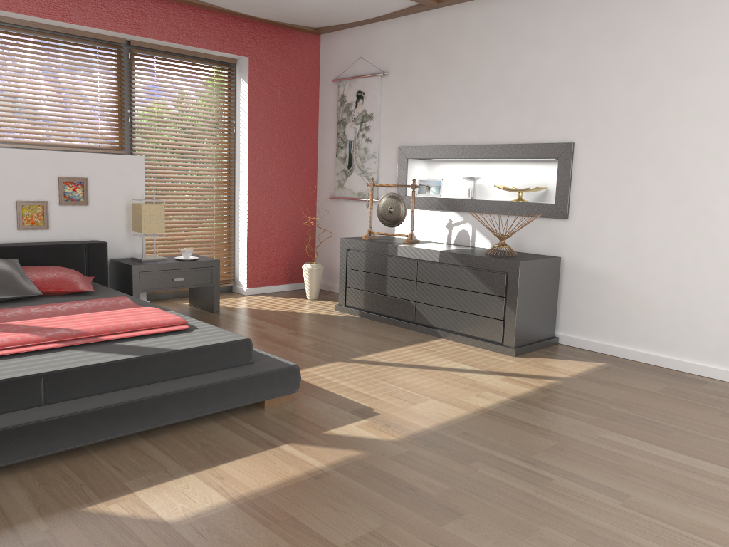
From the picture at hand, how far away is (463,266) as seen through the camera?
14.0 ft

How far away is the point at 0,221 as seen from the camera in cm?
424

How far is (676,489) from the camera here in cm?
228

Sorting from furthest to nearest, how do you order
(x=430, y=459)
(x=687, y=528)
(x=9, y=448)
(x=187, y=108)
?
(x=187, y=108), (x=430, y=459), (x=9, y=448), (x=687, y=528)

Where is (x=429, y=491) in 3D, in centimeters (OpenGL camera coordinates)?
(23, -76, -220)

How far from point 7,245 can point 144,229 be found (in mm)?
891

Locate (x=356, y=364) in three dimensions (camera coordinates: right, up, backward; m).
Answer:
(-0.05, -0.53, -3.71)

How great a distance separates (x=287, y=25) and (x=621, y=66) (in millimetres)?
2823

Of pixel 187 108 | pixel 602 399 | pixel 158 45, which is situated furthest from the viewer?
pixel 187 108

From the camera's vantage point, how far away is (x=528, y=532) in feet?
6.43

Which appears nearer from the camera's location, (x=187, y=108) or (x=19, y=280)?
(x=19, y=280)

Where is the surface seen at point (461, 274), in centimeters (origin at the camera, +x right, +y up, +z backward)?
(66, -1, -427)

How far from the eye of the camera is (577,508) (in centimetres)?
212

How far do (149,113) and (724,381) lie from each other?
454 cm

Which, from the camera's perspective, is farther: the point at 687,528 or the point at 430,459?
the point at 430,459

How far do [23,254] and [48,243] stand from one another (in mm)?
181

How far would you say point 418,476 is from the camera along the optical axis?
2.31 metres

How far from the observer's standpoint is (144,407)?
2.49 meters

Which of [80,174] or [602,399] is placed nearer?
[602,399]

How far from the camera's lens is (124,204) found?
4810 mm

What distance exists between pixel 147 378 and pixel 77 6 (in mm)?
3191

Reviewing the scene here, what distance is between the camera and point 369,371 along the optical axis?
141 inches

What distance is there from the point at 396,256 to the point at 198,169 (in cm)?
200
